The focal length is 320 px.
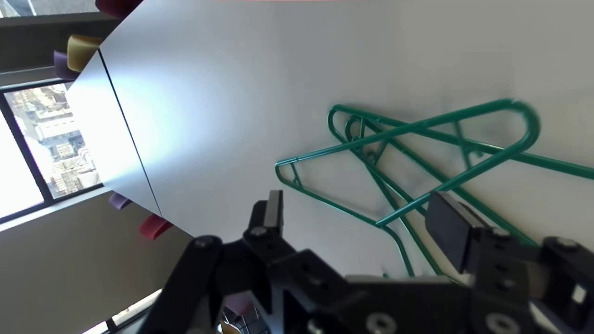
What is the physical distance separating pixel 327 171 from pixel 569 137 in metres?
0.295

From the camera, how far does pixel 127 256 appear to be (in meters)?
3.157

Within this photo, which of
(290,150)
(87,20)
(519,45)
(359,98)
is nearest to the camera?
(519,45)

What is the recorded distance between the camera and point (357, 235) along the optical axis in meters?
0.500

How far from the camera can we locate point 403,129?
365 millimetres

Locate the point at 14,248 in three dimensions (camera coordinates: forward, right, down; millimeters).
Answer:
(2621, -2288, 675)

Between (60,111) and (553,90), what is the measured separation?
11.660 feet

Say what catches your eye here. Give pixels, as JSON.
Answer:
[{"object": "green hanger", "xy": [320, 153]}]

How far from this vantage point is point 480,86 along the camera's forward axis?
300mm

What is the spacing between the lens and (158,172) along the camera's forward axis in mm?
1205

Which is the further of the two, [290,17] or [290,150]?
[290,150]

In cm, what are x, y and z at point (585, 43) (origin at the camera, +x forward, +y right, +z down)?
(23.8, 22.0, -9.2)

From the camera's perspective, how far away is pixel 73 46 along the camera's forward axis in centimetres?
154.0

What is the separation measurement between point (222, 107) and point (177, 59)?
19.3 centimetres

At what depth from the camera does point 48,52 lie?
2553 mm

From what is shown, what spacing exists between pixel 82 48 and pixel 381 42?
1.676m

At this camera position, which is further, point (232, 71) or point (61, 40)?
point (61, 40)

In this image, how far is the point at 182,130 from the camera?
34.97 inches
